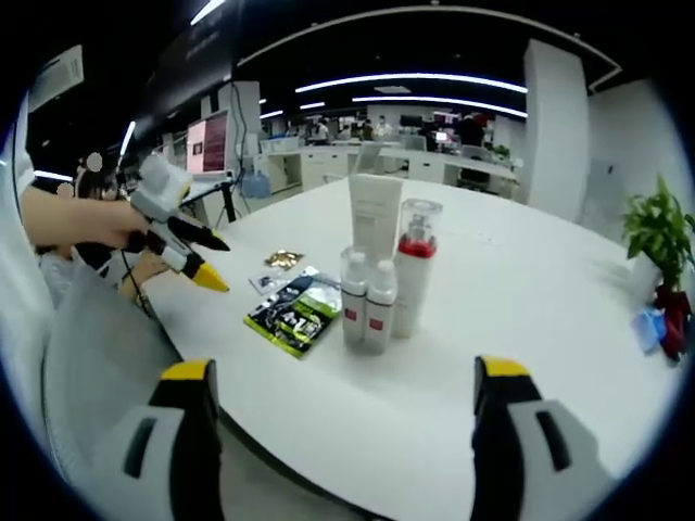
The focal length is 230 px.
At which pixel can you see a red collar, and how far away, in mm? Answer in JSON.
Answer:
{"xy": [416, 249], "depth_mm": 215}

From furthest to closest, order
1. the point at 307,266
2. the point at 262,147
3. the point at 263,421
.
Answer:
the point at 262,147 → the point at 307,266 → the point at 263,421

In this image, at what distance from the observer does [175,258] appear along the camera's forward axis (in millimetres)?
215

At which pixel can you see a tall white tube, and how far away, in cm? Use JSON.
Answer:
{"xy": [376, 217], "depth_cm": 22.8}

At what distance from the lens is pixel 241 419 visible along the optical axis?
17.3cm

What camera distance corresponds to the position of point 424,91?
4.258m

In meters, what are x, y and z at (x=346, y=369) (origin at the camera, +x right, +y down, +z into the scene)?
(0.002, 0.123, 0.234)

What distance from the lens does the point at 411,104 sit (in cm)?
459.2

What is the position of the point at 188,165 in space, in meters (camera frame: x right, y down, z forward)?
(-0.646, -0.389, 0.716)

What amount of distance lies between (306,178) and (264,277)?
2886 mm

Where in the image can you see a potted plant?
[657, 234]

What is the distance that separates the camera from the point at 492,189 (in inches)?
105.96

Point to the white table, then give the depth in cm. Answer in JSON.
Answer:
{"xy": [522, 326], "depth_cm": 25.7}

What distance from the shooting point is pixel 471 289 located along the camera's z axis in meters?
0.342

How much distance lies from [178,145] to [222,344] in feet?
18.432

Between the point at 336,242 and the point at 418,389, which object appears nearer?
the point at 418,389

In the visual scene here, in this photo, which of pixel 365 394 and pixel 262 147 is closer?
pixel 365 394

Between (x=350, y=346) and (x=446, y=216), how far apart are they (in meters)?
0.529

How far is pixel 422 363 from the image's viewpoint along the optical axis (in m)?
0.234

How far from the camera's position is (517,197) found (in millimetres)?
2251

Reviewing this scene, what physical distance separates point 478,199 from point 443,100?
5304 millimetres
